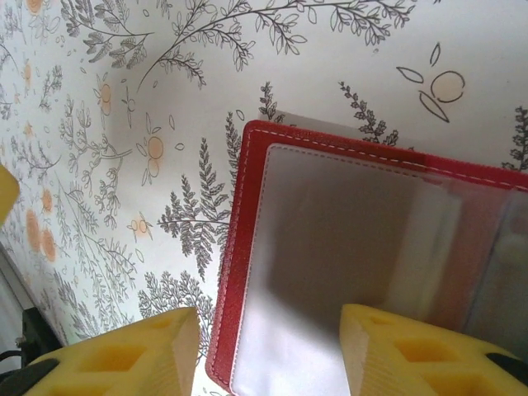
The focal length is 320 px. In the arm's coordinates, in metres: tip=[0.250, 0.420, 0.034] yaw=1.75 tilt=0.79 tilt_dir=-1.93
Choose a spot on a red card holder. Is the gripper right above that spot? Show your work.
Red card holder: pixel (303, 257)
Spot straight below the gripper: (300, 304)
Error right in the image ≈ 0.002 m
Error up in the image ≈ 0.015 m
Image right, in the arm's axes = (cos(yaw), sin(yaw)) = (cos(1.75), sin(1.75)) = (-0.178, 0.984)
Image up, in the arm's axes = (-sin(yaw), cos(yaw)) = (-0.984, -0.178)
Move = error right × image right + error up × image up = 0.002 × (-0.178, 0.984) + 0.015 × (-0.984, -0.178) = (-0.015, -0.001) m
New position = tip + move = (0.250, 0.420) + (-0.015, -0.001) = (0.235, 0.419) m
Distance to move = √((-0.015)² + (-0.001)²) = 0.015 m
Lined up (within 0.02 m)? 0.015 < 0.02, so yes
